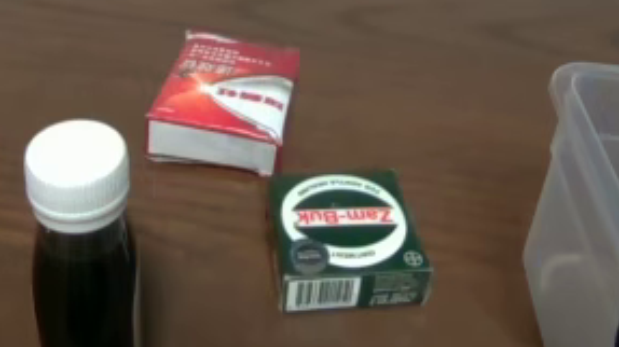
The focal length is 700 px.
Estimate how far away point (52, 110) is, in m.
0.41
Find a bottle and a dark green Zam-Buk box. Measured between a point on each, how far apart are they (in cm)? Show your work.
Bottle: pixel (85, 270), depth ≈ 20.8 cm
Dark green Zam-Buk box: pixel (348, 251), depth ≈ 29.5 cm
Offset across the image ≈ 8.9 cm
Depth offset = 29.5 - 20.8 = 8.7 cm
Distance = √(offset across the image² + depth offset²) = √(8.9² + 8.7²) = 12.4 cm
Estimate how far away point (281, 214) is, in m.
0.31
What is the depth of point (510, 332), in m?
0.30
